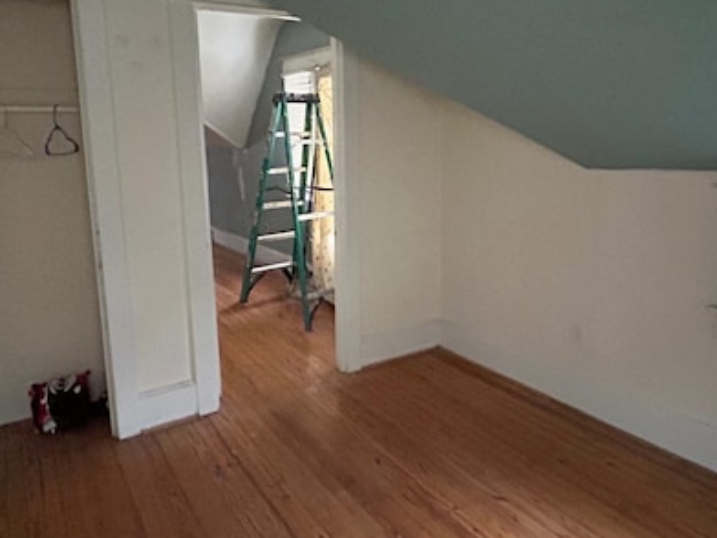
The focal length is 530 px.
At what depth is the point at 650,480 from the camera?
2229mm

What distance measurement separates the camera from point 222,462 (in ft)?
7.95

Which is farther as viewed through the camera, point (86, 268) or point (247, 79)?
point (247, 79)

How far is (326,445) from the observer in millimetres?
2531

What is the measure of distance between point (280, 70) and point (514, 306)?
3.07m

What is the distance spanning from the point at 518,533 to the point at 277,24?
4.22 metres

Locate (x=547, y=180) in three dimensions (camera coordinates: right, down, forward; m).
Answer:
(0.99, -0.47, 2.74)

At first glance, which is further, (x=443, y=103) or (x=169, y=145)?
(x=443, y=103)

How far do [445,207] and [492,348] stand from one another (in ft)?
3.03

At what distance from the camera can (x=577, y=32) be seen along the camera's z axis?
4.75 ft

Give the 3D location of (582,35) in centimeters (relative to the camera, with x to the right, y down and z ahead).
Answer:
(63, -66, 145)

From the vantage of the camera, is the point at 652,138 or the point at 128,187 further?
the point at 128,187

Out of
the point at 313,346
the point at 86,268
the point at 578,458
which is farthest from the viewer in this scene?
the point at 313,346

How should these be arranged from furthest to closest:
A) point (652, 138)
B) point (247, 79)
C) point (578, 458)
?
1. point (247, 79)
2. point (578, 458)
3. point (652, 138)

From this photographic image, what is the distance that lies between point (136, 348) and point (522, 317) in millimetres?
2024

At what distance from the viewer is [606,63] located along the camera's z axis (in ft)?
5.04

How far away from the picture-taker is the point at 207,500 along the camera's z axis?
218 cm

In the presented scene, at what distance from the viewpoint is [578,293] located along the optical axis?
2.70 meters

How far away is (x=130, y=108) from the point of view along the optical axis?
2.35 m

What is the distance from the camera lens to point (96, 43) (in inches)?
87.2

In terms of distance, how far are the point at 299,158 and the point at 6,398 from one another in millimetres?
2650

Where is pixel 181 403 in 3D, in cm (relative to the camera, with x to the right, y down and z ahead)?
(-88, 66, 274)

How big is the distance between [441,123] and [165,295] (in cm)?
190
